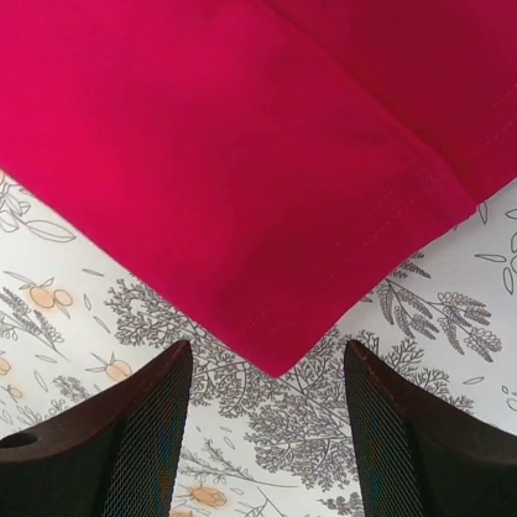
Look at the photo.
> What's the distance to the red cloth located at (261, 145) from the camera position, in cm?
14.6 centimeters
